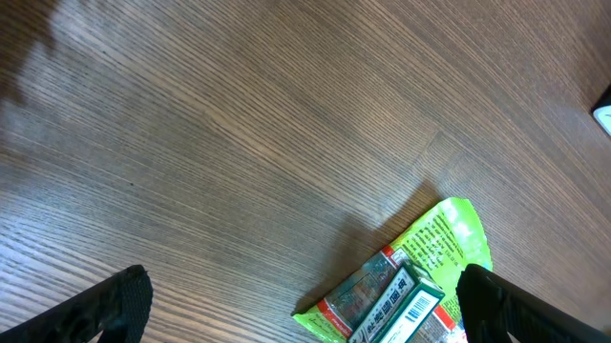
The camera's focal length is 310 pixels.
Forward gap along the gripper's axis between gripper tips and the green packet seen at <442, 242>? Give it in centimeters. I'd say 14.5 centimeters.
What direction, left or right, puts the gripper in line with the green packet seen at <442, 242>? Right, judging by the image.
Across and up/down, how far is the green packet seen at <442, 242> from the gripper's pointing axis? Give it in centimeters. Move 11.9 centimeters to the right and 10.2 centimeters down.
